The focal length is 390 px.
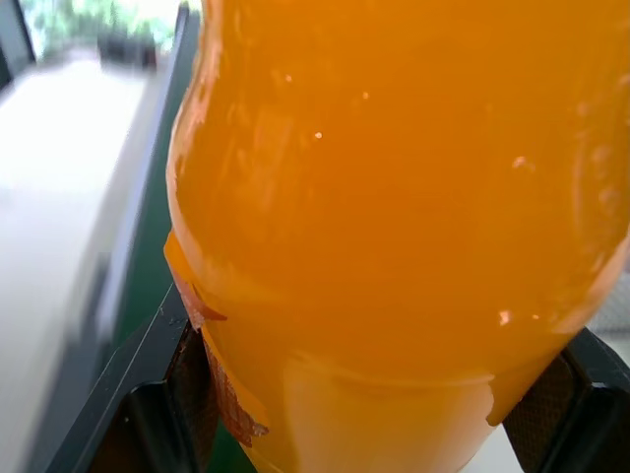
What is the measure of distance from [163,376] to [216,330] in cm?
1.1

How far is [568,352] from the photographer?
63mm

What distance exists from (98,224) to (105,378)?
276 mm

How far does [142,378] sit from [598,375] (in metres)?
0.070

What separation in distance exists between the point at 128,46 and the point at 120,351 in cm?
55.5

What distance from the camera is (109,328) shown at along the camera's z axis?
15.1 centimetres

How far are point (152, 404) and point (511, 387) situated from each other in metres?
0.055

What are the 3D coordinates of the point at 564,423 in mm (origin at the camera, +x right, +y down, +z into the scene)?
(41, 30, 62)

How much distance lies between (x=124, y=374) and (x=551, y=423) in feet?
0.230

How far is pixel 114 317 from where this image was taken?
0.512ft

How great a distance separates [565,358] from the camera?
63 millimetres

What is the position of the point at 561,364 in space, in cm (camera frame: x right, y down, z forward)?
(4.0, 2.0, 6.3)

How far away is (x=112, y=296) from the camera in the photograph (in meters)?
0.165

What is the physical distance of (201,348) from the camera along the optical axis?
68mm

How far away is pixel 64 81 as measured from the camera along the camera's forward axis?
1.624ft

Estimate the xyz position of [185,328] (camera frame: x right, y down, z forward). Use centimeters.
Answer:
(-2.2, 1.5, 6.6)

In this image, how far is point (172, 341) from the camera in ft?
0.209

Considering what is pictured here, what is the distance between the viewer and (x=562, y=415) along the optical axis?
0.062m
